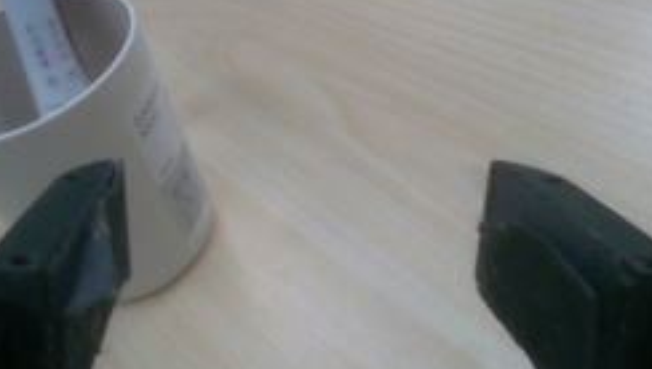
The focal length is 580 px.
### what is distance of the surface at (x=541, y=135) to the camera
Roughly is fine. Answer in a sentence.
The image puts the surface at (x=541, y=135) at a depth of 25 cm.

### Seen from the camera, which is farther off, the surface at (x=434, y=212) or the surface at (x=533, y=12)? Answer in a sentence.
Checking the surface at (x=434, y=212) against the surface at (x=533, y=12), the farther from the camera turns out to be the surface at (x=533, y=12).

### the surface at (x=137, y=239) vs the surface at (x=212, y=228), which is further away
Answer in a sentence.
Seen from the camera, of the surface at (x=137, y=239) and the surface at (x=212, y=228) the further one is the surface at (x=212, y=228).

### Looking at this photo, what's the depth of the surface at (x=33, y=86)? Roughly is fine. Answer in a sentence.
The camera sees the surface at (x=33, y=86) at a depth of 17 cm.

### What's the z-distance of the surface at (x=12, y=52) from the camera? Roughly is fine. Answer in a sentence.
The estimated depth of the surface at (x=12, y=52) from the camera is 20 cm.

